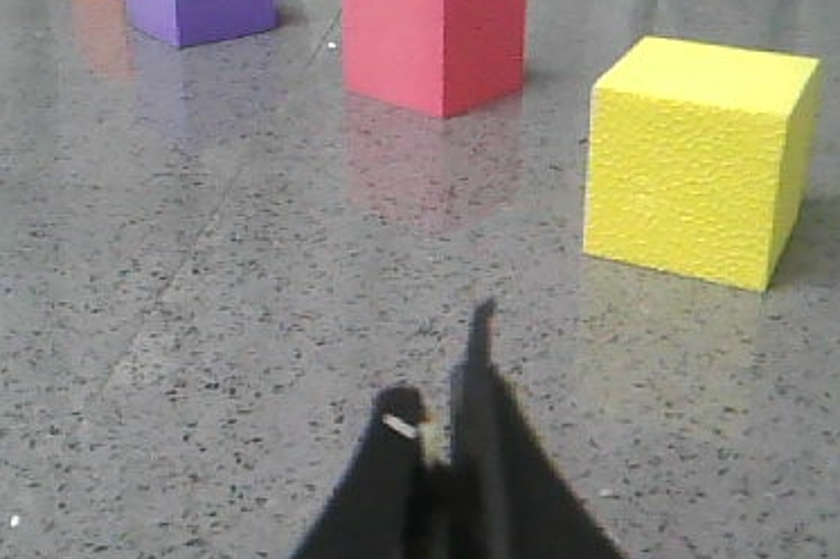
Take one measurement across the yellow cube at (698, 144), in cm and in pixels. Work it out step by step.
Real size: about 8.1 cm
Edges: (682, 276), (712, 43)
Size in the image = sqrt((712 - 682)^2 + (276 - 43)^2) = 235 px
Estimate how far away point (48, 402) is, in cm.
29.1
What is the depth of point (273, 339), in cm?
32.0
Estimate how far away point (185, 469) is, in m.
0.27
